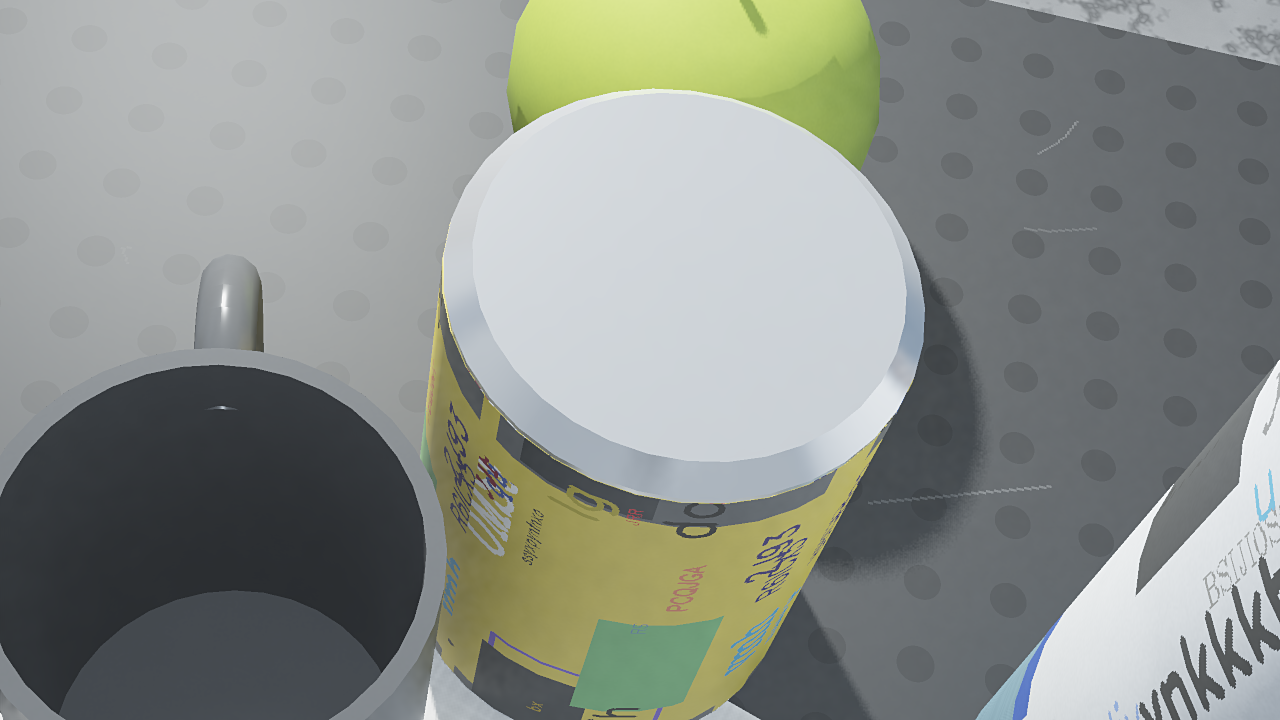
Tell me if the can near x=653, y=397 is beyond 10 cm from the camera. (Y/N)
Y
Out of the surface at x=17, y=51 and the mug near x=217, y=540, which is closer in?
The mug near x=217, y=540
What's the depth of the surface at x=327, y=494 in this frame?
About 31.9 cm
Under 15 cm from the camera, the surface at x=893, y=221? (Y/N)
N
